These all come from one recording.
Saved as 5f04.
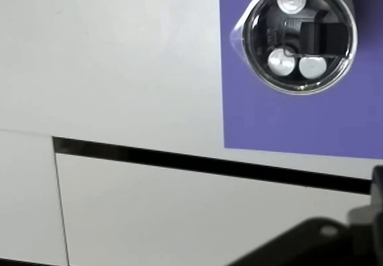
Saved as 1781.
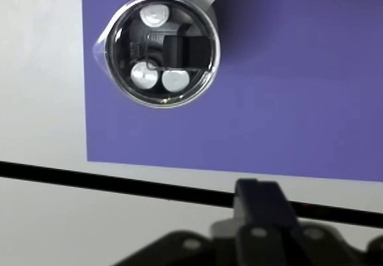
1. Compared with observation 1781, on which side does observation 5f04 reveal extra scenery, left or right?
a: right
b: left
b: left
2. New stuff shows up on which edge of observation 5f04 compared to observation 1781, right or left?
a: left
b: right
a: left
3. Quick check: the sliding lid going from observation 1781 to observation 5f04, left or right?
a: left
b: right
b: right
